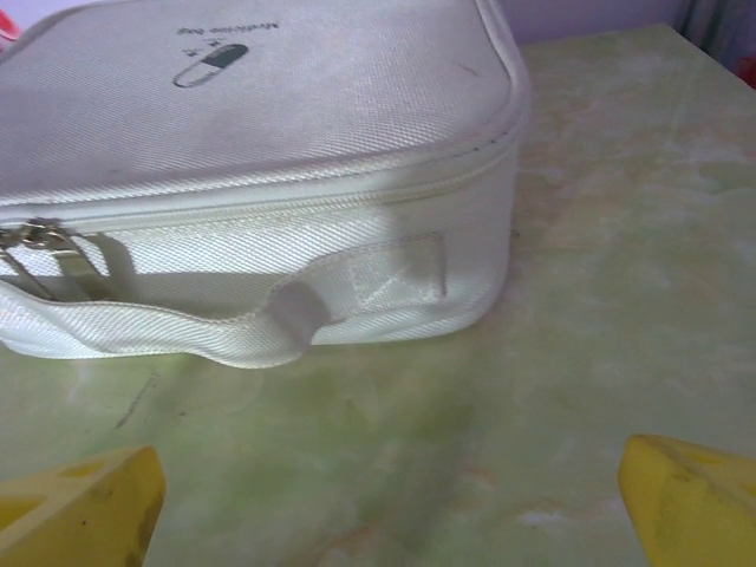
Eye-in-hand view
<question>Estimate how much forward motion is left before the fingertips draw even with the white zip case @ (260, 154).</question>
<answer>The white zip case @ (260, 154) is 7.4 centimetres ahead.</answer>
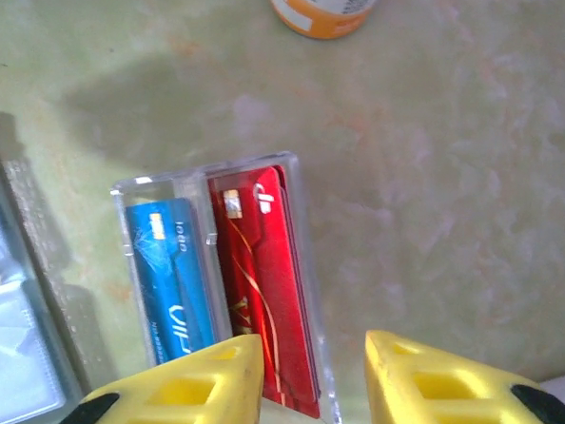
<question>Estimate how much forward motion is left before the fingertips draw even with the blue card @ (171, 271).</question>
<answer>The blue card @ (171, 271) is 5.5 centimetres ahead.</answer>
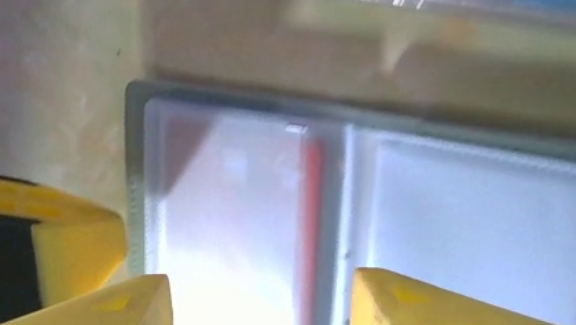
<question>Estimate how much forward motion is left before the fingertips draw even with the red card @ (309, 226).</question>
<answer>The red card @ (309, 226) is 5.4 centimetres ahead.</answer>
